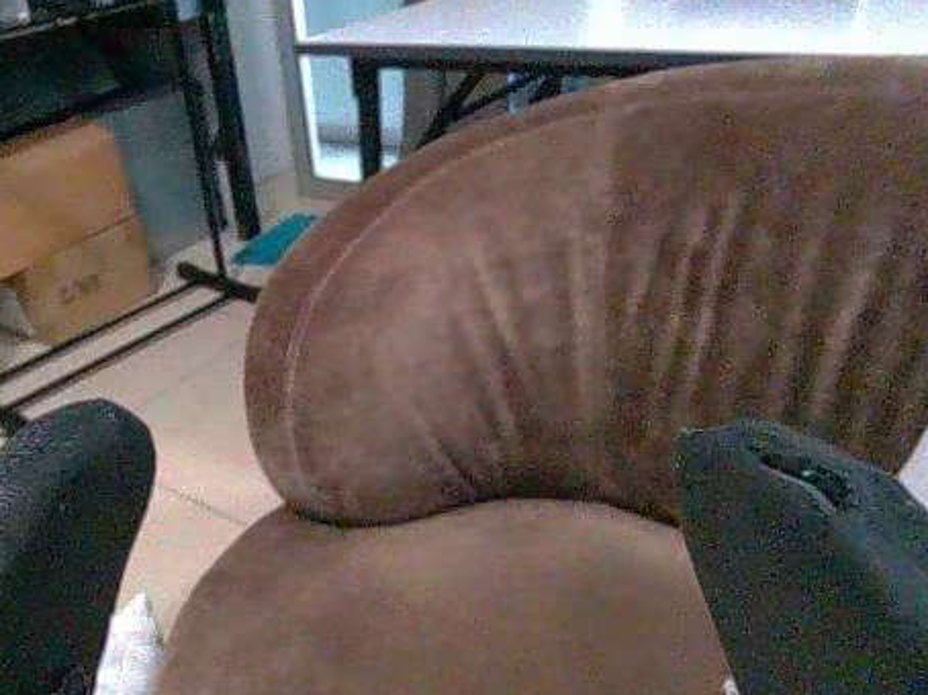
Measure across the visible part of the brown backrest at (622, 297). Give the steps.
Actual span ≈ 37.2 cm
Edge pixels: (618, 83), (627, 508)
Span in the image = √((627 − 618)² + (508 − 83)²) = 425 px
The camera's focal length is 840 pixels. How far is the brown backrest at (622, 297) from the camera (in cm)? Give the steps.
Depth = focal length × actual span ÷ span in the image = 840 × 37.2 ÷ 425 = 73.5 cm
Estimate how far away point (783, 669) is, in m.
0.08
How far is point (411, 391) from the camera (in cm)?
71.3
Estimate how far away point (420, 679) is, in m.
0.58
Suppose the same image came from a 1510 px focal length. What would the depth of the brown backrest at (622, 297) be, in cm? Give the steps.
Depth = focal length × actual span ÷ span in the image = 1510 × 37.2 ÷ 425 = 132.2 cm
